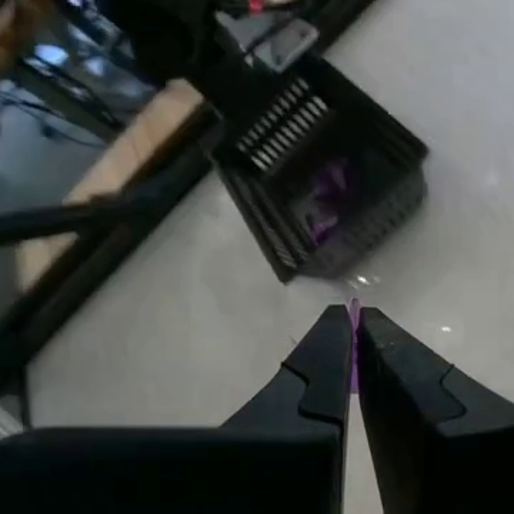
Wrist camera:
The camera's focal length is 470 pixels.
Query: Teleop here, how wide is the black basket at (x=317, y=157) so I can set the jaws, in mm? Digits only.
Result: 112
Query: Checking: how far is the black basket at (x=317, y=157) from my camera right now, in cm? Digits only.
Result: 37.0
